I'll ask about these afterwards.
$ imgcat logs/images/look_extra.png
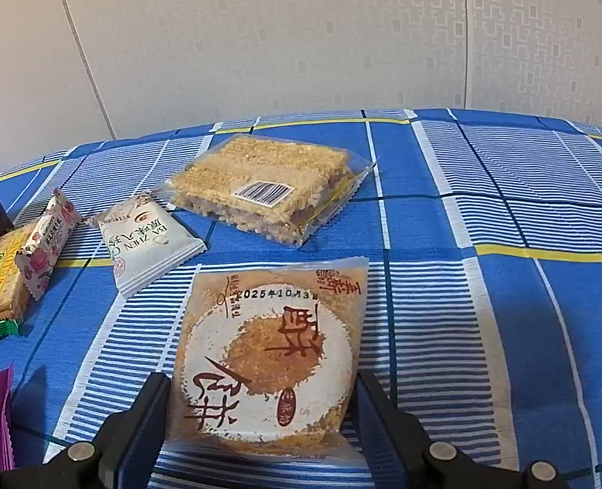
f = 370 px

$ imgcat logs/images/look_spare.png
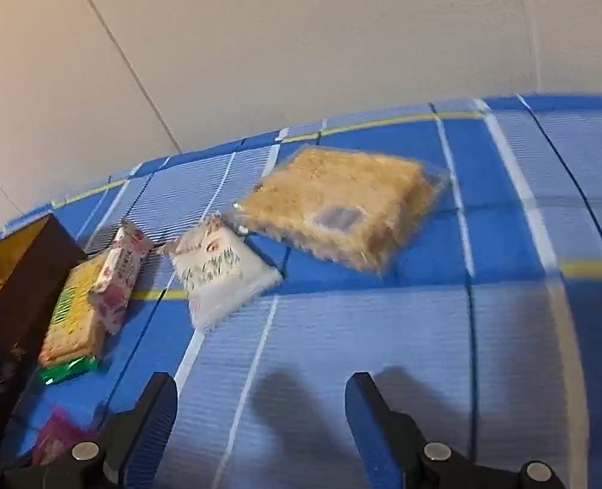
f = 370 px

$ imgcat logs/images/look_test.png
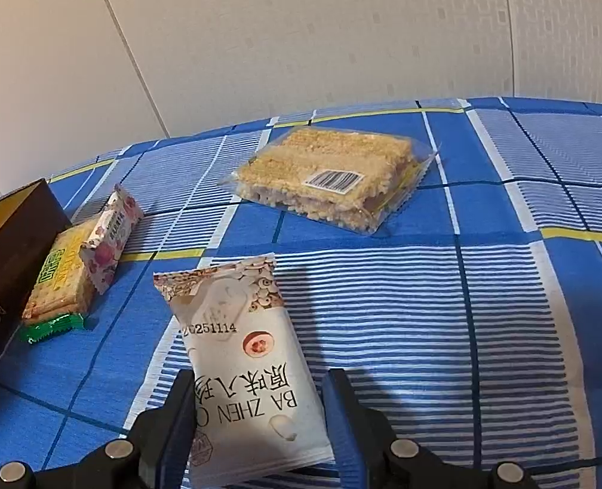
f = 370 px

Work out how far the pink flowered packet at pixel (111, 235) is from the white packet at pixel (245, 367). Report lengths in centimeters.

14.6

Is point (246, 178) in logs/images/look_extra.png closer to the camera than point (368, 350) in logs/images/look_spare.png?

No.

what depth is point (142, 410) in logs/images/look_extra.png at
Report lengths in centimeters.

8.6

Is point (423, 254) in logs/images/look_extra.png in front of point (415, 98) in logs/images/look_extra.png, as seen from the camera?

Yes.

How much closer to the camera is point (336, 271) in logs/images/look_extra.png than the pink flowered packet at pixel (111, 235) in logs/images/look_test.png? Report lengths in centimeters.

6.4

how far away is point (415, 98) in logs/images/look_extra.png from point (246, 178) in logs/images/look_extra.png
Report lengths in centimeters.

22.9

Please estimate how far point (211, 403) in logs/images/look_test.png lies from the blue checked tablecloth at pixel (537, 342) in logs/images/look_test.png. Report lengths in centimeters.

12.1

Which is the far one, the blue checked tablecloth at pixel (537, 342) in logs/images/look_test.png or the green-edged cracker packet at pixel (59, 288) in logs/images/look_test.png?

green-edged cracker packet

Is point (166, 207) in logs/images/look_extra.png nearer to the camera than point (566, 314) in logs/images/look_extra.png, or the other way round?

point (566, 314) in logs/images/look_extra.png

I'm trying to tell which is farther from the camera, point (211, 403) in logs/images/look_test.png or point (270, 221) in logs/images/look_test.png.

point (270, 221) in logs/images/look_test.png

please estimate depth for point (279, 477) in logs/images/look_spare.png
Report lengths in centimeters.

11.4

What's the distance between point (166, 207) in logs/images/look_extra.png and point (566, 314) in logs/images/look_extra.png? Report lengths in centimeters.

23.7

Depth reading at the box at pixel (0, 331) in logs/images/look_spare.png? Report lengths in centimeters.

18.0

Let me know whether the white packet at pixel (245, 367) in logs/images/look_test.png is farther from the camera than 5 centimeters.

Yes.

